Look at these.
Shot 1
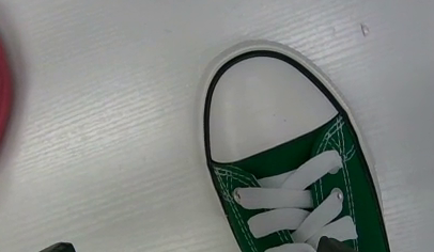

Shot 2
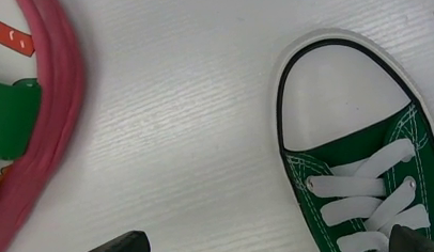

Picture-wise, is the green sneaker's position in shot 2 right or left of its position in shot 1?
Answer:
right
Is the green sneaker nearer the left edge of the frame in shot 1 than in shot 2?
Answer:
yes
